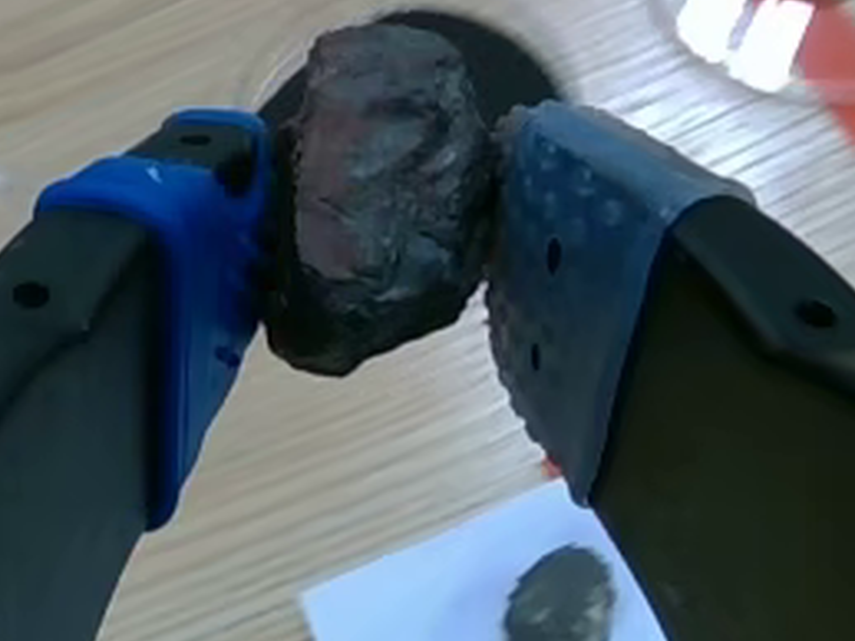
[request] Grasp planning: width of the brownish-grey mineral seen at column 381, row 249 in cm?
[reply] 2.0 cm
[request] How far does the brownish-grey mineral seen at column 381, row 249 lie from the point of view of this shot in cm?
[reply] 12.2 cm
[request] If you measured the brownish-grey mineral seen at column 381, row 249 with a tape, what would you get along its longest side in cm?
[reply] 3.3 cm
